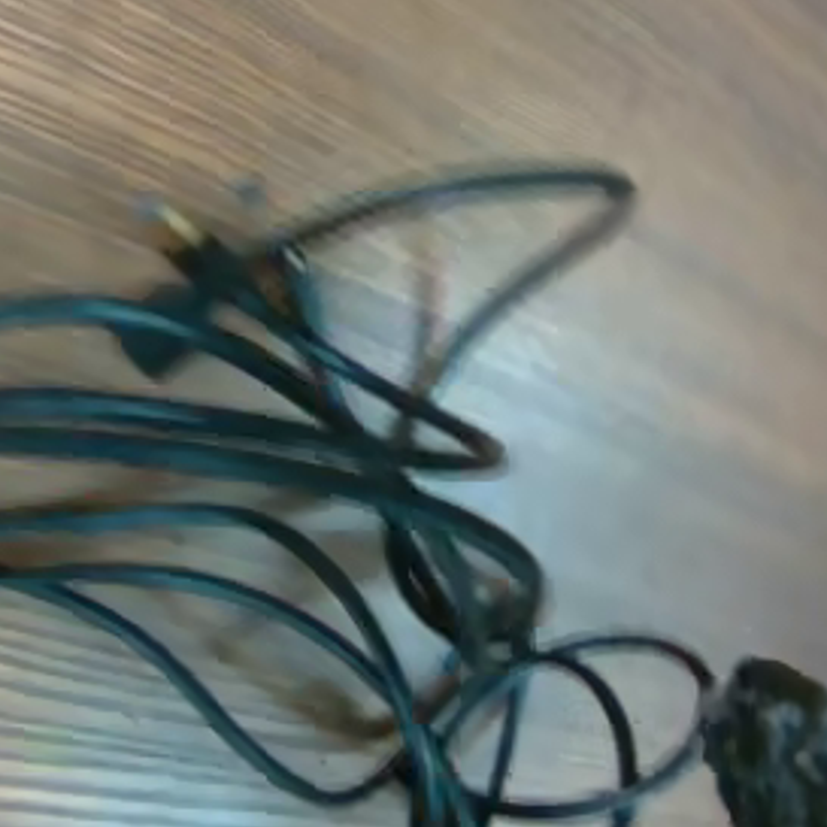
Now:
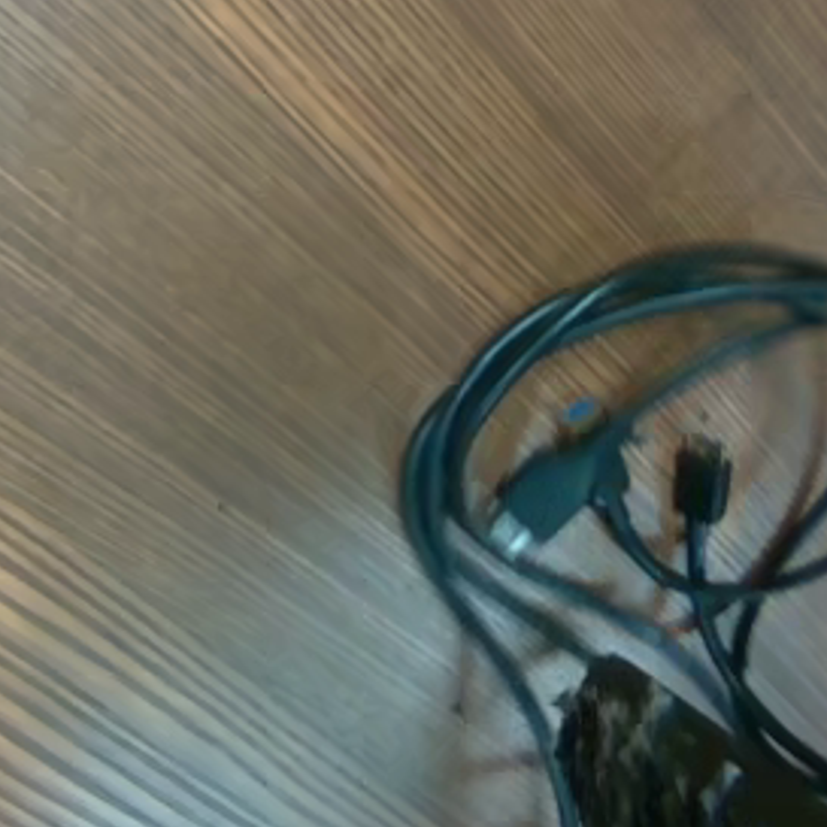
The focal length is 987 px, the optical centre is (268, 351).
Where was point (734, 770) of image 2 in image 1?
on the gripper
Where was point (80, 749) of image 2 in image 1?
out of view
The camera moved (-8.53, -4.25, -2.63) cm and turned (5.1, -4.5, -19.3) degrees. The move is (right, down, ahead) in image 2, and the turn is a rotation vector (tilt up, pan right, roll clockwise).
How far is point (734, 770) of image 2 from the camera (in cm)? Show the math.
Match in image 1: it moves with the camera, so can't triangulate
Estimated depth ≈ 7.0 cm
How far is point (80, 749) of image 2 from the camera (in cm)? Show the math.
Match in image 1: out of view, so can't triangulate
Estimated depth ≈ 27.8 cm
